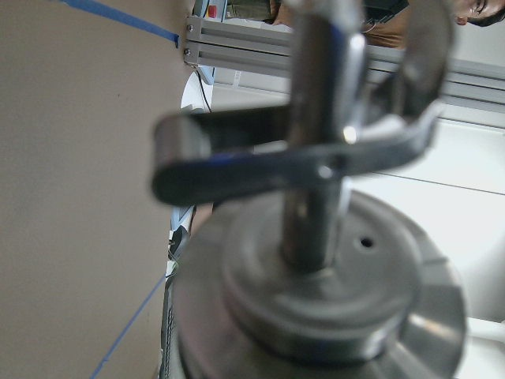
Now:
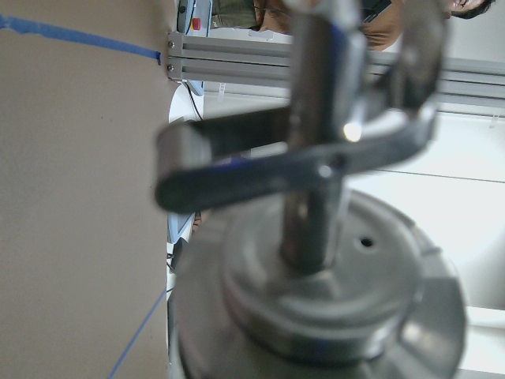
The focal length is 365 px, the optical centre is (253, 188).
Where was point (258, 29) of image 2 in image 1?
[271, 22]
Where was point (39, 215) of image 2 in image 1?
[51, 188]
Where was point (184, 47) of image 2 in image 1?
[202, 32]
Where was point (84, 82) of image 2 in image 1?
[103, 57]
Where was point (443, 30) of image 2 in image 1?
moved
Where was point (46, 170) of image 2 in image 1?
[62, 143]
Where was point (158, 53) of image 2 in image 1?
[176, 35]
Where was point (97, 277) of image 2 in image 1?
[102, 256]
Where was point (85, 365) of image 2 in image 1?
[84, 344]
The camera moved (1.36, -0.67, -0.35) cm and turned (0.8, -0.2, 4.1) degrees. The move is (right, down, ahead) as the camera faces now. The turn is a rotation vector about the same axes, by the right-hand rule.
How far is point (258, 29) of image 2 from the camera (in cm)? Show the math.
Same point in image 1: (271, 22)
Lens distortion: small
Without the rotation = (271, 22) rotated by (-0.8, 0.2, -4.1) degrees = (260, 27)
Parallax in x = 260 − 258 = 2 px, too small to triangulate
Estimated depth ≈ 152.8 cm
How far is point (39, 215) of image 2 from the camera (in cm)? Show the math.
Same point in image 1: (51, 188)
Lens distortion: small
Without the rotation = (51, 188) rotated by (-0.8, 0.2, -4.1) degrees = (53, 207)
Parallax in x = 53 − 39 = 14 px
Pixels from centre = 53 − 253 = -200 px
Depth = (focal length × move right − pixels from centre × move ahead) ÷ parallax = (365 × 1.36 − (-200) × (-0.35)) ÷ 14 = (496.4 − 70) ÷ 14 = 426.4 ÷ 14 = 30.5 cm
